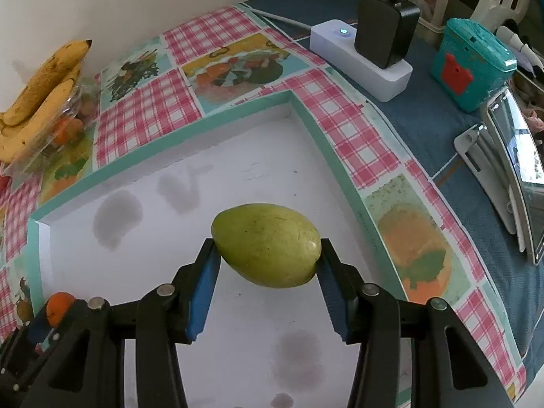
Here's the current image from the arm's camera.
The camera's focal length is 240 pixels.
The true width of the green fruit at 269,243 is 4 cm.
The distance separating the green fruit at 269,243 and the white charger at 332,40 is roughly 22 cm.
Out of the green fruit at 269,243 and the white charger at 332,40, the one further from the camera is the white charger.
